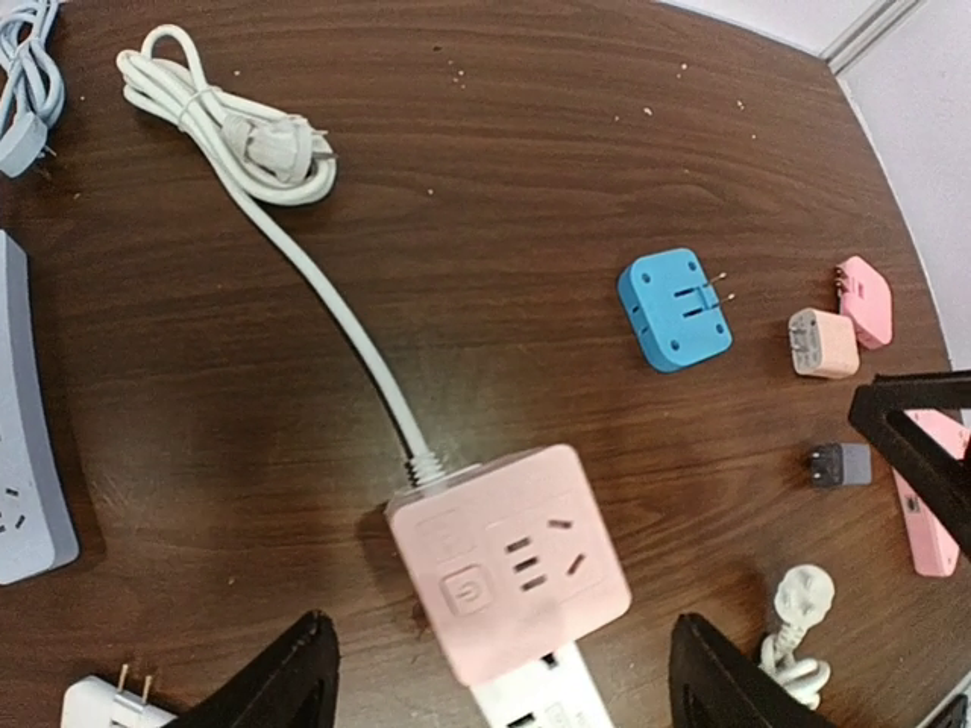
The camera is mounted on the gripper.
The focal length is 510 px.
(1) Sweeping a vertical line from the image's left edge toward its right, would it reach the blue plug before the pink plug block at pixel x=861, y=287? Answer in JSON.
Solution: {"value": "yes"}
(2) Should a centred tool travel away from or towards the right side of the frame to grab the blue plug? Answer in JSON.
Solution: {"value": "towards"}
